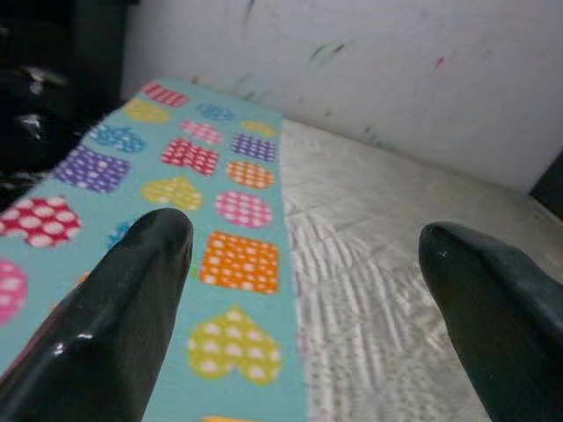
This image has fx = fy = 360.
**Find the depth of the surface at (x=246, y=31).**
120.2cm

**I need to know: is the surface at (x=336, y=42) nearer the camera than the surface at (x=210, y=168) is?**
no

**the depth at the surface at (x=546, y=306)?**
6.0cm

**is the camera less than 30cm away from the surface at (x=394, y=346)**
no

